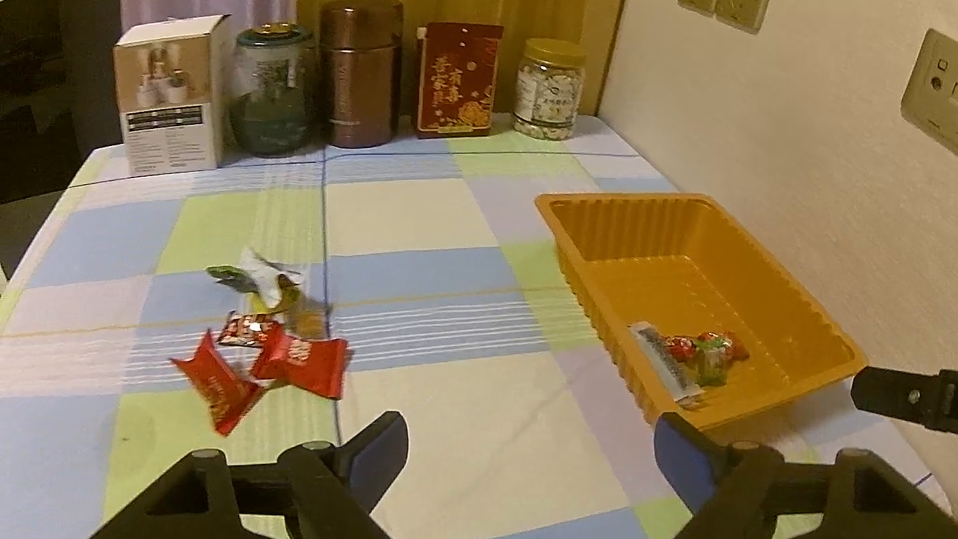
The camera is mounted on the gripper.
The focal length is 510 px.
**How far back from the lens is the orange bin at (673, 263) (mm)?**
535 millimetres

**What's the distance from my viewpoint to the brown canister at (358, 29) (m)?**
0.546 metres

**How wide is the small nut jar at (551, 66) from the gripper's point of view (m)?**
0.096 metres

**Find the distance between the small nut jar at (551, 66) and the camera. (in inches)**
26.5 inches

